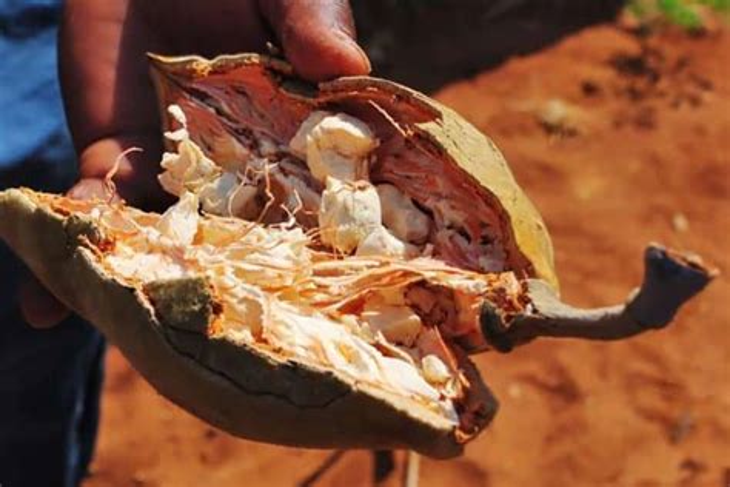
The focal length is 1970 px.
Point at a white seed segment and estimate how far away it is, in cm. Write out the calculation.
Pixel: (334, 145)
Opposite edges: (296, 134), (367, 156)
Size in the image = sqrt((367 - 296)^2 + (156 - 134)^2) = 74 px
Real size ≈ 2.6 cm
Depth = focal length * real size / size in the image = 1970 * 2.6 / 74 = 69.2 cm
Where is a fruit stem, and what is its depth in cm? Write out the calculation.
Pixel: (604, 321)
Opposite edges: (487, 336), (715, 275)
Size in the image = sqrt((715 - 487)^2 + (336 - 275)^2) = 236 px
Real size ≈ 7.1 cm
Depth = focal length * real size / size in the image = 1970 * 7.1 / 236 = 59.3 cm
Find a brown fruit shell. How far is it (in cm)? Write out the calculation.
Pixel: (402, 113)
Opposite edges: (153, 54), (544, 224)
Size in the image = sqrt((544 - 153)^2 + (224 - 54)^2) = 426 px
Real size ≈ 14.7 cm
Depth = focal length * real size / size in the image = 1970 * 14.7 / 426 = 68.0 cm
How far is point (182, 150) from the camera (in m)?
0.706
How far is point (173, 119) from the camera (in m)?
0.724
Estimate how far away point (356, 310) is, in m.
0.667
